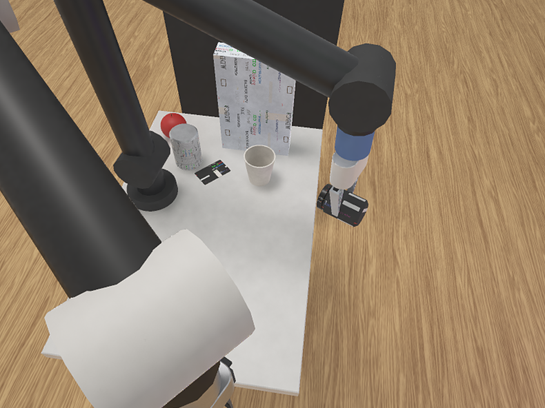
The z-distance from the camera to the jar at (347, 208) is eighty-five centimetres.
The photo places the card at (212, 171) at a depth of one hundred nine centimetres.
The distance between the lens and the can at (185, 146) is one hundred two centimetres.
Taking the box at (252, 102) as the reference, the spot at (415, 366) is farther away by sixty centimetres.
